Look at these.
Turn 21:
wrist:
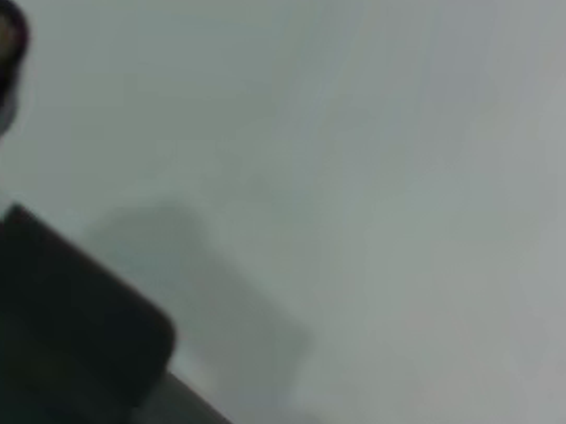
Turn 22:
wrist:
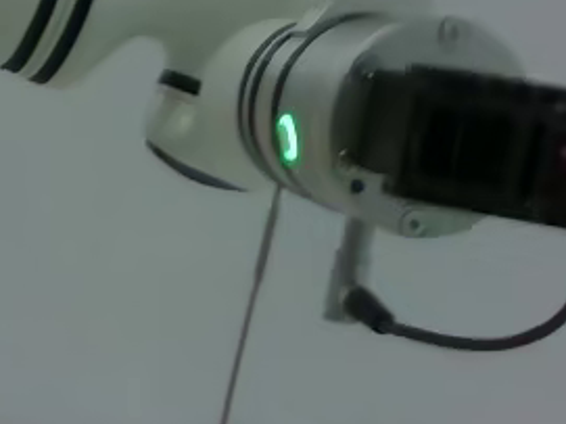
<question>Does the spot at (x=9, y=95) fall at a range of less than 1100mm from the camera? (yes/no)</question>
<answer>yes</answer>
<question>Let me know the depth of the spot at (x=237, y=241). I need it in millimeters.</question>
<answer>752</answer>
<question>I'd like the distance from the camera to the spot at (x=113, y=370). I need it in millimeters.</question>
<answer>754</answer>
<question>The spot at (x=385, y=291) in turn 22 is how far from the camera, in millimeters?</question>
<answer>769</answer>
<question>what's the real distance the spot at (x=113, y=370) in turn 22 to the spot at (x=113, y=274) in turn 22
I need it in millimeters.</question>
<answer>59</answer>
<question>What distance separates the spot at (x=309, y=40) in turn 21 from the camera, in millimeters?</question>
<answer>371</answer>
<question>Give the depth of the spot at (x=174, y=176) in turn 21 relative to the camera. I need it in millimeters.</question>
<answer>344</answer>
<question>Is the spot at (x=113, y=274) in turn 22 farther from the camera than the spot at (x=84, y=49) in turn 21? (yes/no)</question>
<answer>yes</answer>
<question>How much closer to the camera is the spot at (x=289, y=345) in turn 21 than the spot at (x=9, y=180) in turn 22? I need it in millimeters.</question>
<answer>410</answer>
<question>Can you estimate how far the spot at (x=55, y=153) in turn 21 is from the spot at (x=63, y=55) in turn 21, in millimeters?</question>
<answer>34</answer>
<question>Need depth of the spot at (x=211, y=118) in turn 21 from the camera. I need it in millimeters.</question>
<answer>355</answer>
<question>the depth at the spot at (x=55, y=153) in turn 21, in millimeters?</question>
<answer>346</answer>
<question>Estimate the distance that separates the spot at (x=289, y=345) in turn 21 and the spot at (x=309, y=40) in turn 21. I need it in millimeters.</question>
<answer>98</answer>
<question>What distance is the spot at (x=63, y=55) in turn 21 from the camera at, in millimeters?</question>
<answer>364</answer>
